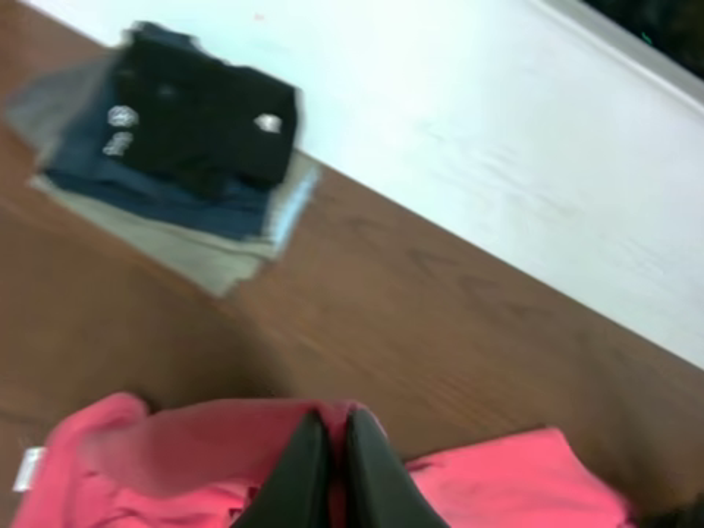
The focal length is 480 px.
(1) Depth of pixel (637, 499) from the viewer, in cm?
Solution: 66.5 centimeters from the camera.
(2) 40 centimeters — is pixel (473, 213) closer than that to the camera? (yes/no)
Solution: no
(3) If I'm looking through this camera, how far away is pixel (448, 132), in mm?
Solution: Maybe 715 millimeters.
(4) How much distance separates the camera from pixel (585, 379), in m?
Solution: 0.770 meters from the camera.
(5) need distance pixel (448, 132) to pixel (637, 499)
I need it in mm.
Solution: About 583 millimeters, straight-line.
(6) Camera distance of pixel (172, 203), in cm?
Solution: About 56.0 centimeters from the camera.
